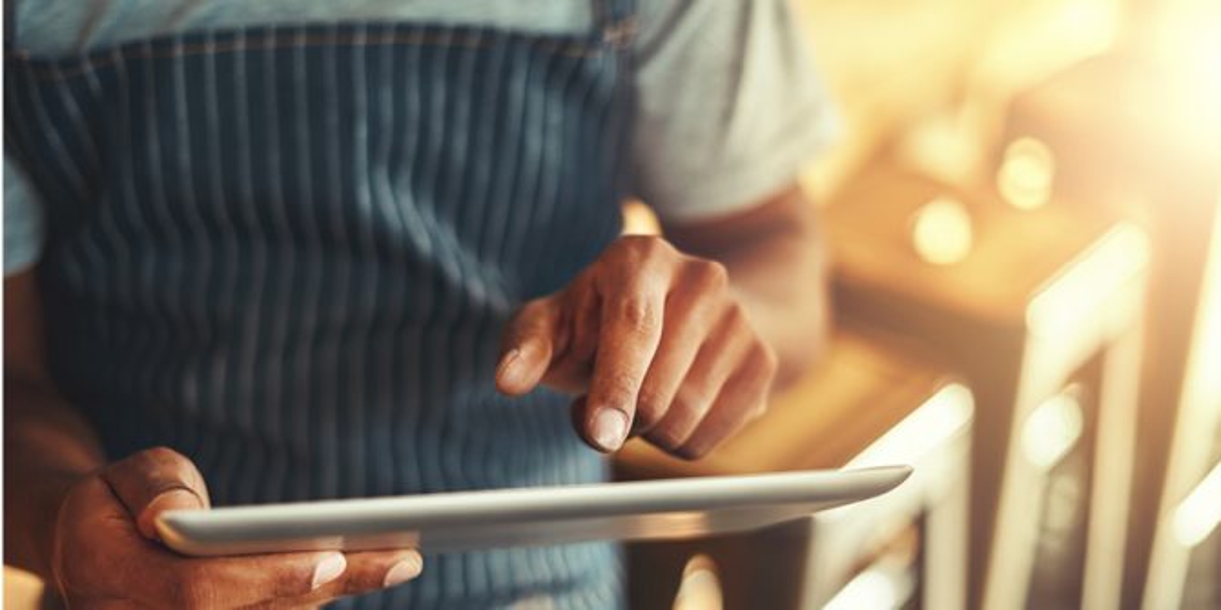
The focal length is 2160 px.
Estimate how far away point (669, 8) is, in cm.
86.5
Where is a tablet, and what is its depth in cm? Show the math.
Location: (523, 516)
Opposite edges: (163, 538), (906, 477)
Size in pixels = √((906 − 163)² + (538 − 477)²) = 745 px
Actual size ≈ 23.5 cm
Depth = focal length × actual size ÷ size in pixels = 2160 × 23.5 ÷ 745 = 68.1 cm
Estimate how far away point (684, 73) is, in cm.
87.7
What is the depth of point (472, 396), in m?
0.889
